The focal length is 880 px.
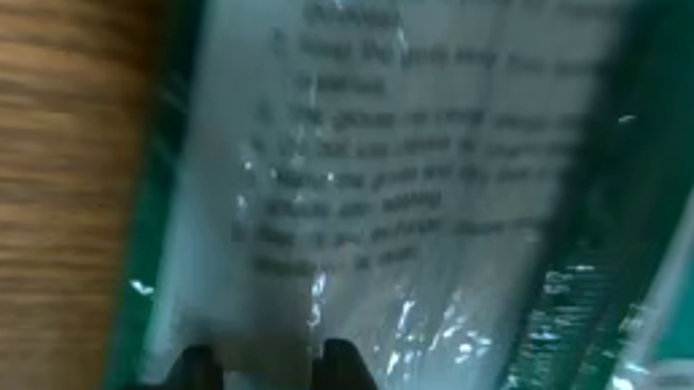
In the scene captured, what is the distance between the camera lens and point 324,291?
10.3 centimetres

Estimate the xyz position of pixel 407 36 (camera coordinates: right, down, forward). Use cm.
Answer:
(0.6, -1.7, 9.2)

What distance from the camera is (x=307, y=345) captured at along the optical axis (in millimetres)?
106

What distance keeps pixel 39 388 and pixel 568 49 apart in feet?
0.25

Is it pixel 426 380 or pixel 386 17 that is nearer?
pixel 386 17

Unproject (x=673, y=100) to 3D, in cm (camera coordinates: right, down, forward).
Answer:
(4.0, -1.2, 11.1)

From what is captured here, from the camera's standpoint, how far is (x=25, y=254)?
0.322ft

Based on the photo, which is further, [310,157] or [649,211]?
[649,211]

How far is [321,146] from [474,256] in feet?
0.09

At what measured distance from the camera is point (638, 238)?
0.12 meters

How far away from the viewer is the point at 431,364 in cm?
11.6

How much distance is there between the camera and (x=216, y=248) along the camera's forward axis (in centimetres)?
9.7

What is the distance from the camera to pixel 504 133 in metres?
0.10

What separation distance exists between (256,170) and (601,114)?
4.4 centimetres

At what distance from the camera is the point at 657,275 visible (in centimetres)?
12.4

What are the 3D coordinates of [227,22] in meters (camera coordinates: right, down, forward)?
(-0.012, -0.017, 0.087)

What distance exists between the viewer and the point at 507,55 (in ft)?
0.32

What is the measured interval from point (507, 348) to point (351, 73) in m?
0.05

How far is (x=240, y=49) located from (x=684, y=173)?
0.06m

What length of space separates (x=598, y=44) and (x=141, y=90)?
5.3 cm

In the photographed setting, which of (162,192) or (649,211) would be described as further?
(649,211)
